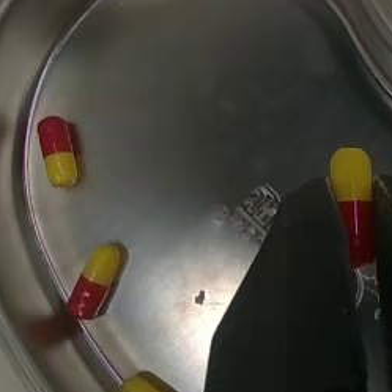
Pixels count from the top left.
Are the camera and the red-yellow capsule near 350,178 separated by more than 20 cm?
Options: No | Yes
No
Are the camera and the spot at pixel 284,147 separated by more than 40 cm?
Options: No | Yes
No
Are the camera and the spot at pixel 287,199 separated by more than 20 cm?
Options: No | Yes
No
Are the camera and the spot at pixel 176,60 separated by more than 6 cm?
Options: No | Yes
Yes
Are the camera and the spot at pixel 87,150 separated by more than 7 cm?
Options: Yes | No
Yes
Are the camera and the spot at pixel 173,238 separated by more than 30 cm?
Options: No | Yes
No
